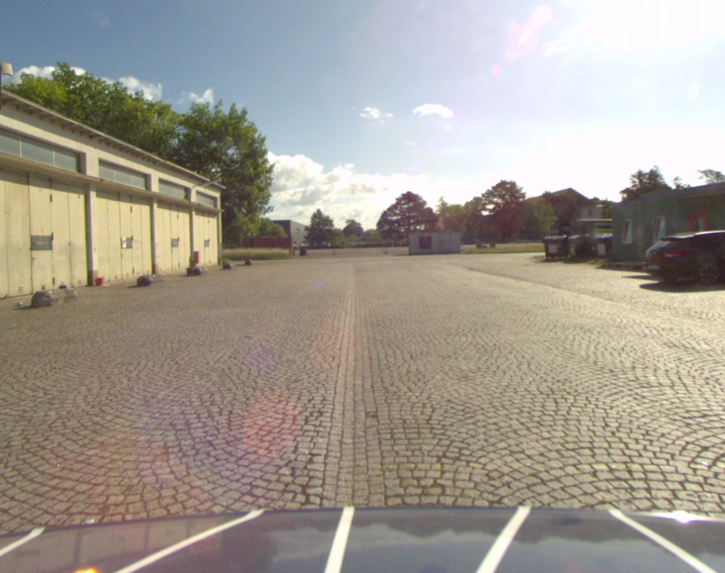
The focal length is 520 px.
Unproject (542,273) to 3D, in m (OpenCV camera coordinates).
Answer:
(7.53, -0.58, 21.99)

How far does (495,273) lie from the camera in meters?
23.6

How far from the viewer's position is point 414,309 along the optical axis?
39.7ft

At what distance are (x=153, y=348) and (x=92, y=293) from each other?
10581mm

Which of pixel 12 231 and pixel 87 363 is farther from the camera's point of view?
pixel 12 231

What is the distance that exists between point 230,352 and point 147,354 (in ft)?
3.99

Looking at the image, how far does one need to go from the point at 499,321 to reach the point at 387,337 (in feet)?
7.82

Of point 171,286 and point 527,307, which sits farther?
point 171,286

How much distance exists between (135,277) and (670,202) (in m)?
23.0

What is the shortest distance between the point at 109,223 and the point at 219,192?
1612 centimetres

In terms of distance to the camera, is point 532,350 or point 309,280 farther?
point 309,280

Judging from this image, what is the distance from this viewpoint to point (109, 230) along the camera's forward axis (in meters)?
20.1

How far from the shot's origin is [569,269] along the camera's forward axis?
23210 millimetres

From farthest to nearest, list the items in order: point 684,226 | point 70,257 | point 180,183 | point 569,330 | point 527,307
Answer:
point 180,183 → point 684,226 → point 70,257 → point 527,307 → point 569,330

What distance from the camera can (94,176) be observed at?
18618mm

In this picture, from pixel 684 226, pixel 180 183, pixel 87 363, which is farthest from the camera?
pixel 180 183

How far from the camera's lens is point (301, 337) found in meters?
9.16

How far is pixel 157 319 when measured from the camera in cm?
1114

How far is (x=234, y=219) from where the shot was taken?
39367mm

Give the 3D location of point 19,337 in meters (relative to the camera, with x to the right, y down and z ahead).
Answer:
(-6.10, 0.89, 9.13)

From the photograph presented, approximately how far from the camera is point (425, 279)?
66.9 ft

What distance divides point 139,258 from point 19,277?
824cm

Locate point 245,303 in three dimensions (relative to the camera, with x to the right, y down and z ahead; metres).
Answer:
(-3.17, 0.43, 13.94)
